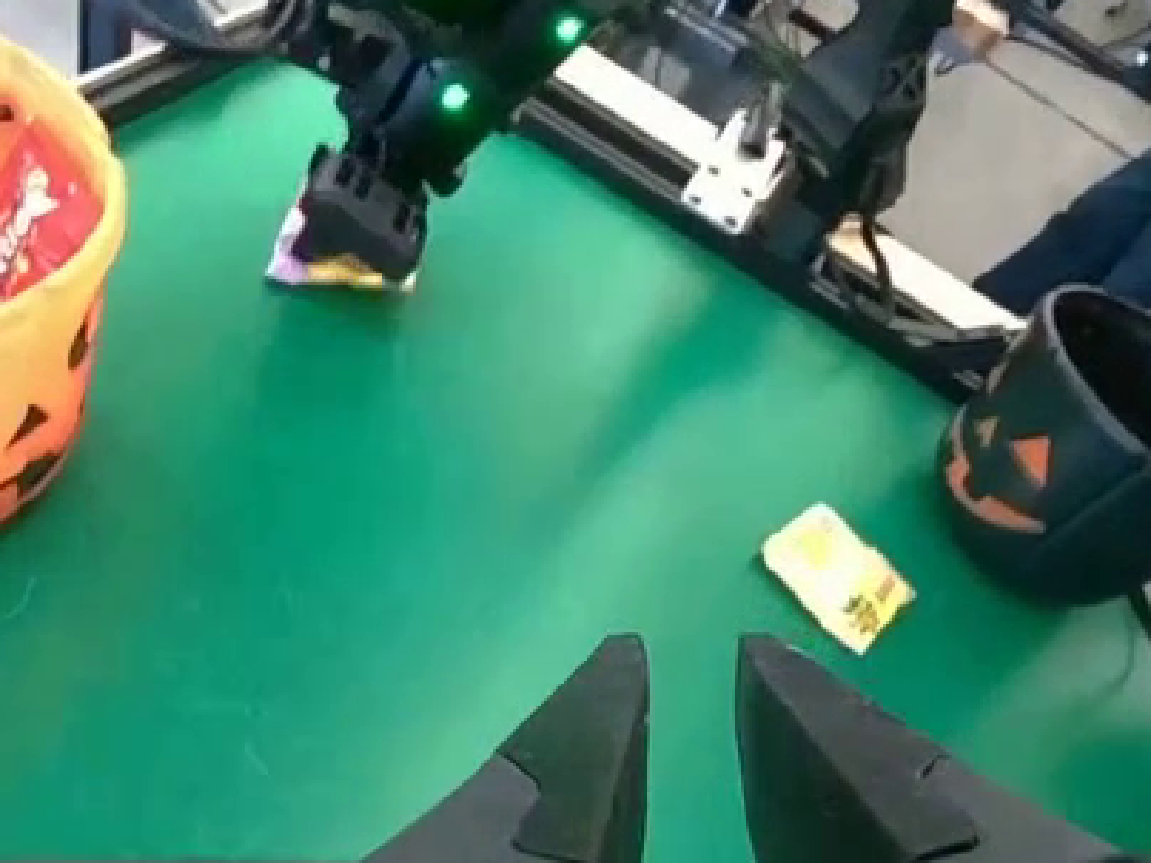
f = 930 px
### Which would be more likely to stick out past the edges of a small coaster if placed on it, the black bucket at [1112, 468] or the yellow packet at [833, 571]? Answer in JSON.
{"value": "the black bucket"}

### Which of the yellow packet at [833, 571] or the black bucket at [1112, 468] would be the wrong answer to 'which is smaller in real life?'
Answer in JSON.
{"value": "the black bucket"}

### Which direction, right or left, would you tug the yellow packet at [833, 571] to get it nearer the middle of the image? Answer in JSON.
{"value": "left"}

### If you covered the half of the photo that does show the black bucket at [1112, 468], which half would stay visible, right or left? Answer in JSON.
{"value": "left"}

